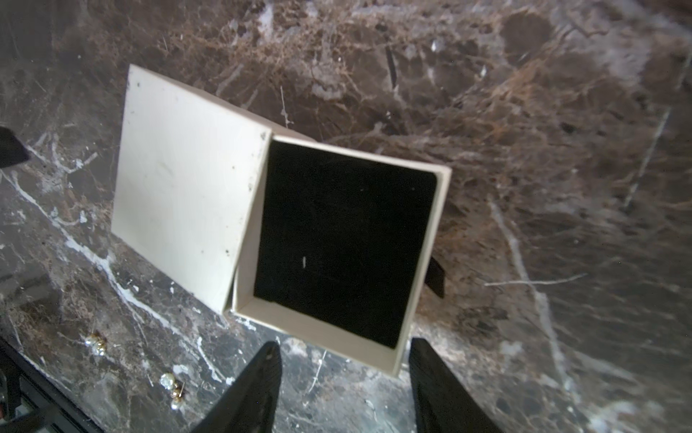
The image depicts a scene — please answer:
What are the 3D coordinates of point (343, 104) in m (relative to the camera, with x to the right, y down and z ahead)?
(-0.001, -0.049, 0.115)

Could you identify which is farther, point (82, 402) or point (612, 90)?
point (82, 402)

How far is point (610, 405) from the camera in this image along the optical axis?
9.7 centimetres

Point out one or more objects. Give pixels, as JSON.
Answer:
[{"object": "drawer", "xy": [345, 240]}]

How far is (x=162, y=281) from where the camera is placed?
173 mm

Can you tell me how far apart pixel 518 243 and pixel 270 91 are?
13.4 centimetres

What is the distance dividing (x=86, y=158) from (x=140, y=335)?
133 millimetres

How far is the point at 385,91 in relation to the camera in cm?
10.8

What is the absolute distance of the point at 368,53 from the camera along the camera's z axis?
0.356 ft

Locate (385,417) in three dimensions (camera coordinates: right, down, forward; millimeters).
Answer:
(22, 102, 131)

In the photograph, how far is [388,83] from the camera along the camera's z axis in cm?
10.7

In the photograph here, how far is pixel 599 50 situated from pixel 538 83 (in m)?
0.019

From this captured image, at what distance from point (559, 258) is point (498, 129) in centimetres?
5.4

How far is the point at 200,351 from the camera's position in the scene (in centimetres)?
17.0

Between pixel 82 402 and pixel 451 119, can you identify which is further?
pixel 82 402

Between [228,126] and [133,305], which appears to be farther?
[133,305]

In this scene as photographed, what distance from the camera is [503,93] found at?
0.095 meters

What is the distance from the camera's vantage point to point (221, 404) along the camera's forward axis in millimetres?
64
